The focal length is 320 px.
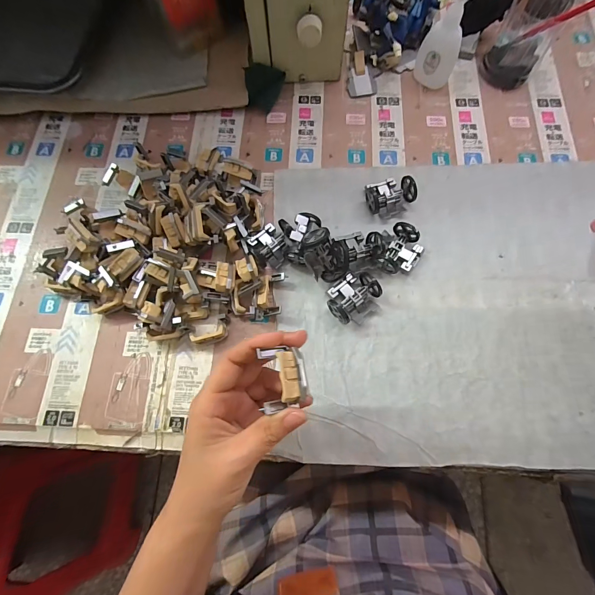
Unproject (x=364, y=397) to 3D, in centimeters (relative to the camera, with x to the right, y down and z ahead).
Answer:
(6.1, 9.0, 29.3)

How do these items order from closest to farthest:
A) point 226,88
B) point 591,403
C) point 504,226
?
point 591,403 < point 504,226 < point 226,88

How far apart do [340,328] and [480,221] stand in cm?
19.0

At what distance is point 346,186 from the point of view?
36.5cm

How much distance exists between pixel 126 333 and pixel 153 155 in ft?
0.698

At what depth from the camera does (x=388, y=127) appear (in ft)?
1.271

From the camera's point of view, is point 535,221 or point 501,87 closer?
point 535,221

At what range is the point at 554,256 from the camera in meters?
0.327

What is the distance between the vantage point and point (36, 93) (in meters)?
0.385

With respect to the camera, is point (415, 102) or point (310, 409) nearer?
point (310, 409)

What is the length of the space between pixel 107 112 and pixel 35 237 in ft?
0.580

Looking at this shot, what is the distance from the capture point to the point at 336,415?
0.289m

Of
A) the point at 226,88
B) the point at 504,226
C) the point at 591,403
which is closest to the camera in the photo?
the point at 591,403

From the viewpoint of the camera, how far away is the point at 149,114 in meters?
0.402

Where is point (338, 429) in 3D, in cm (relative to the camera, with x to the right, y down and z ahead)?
(3.6, 11.5, 28.4)

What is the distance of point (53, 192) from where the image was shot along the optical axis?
370 mm

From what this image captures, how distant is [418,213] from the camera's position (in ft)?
1.148

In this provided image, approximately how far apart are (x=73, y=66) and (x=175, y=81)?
0.122 m

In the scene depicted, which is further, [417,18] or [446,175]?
[417,18]

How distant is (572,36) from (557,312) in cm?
37.9

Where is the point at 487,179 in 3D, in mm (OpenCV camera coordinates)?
(210, -131, 359)

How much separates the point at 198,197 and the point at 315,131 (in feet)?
0.561

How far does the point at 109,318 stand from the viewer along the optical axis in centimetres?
32.2
